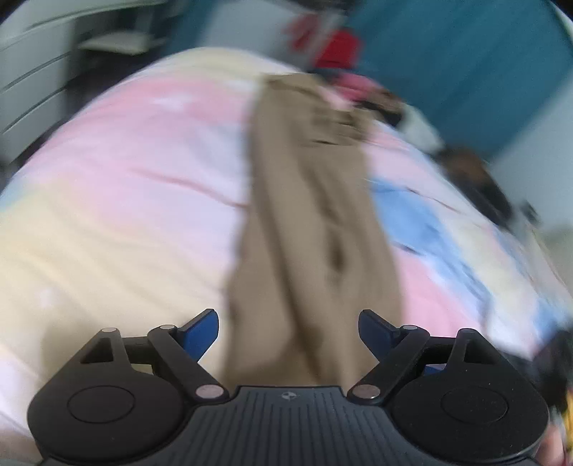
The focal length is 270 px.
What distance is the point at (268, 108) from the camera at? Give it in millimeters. 351 mm
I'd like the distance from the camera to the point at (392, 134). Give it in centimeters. 61.0 cm
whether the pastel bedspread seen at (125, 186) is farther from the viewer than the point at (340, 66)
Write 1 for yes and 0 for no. 0
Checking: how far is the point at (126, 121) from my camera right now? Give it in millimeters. 234 mm
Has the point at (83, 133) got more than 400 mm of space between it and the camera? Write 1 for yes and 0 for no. 0
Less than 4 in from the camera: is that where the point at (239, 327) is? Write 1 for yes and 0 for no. 0
